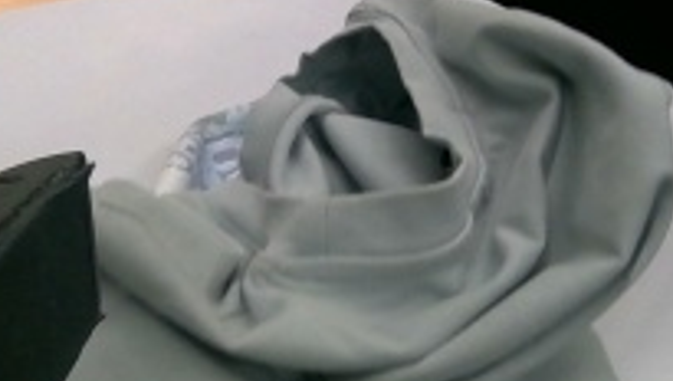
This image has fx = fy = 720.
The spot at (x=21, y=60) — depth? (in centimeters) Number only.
40.0
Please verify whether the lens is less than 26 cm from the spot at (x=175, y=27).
No.
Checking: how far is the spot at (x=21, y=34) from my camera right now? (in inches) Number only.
16.6
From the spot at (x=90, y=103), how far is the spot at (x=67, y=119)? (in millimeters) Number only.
20
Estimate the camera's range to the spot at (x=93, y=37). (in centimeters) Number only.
43.4
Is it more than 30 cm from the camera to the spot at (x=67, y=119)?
Yes.
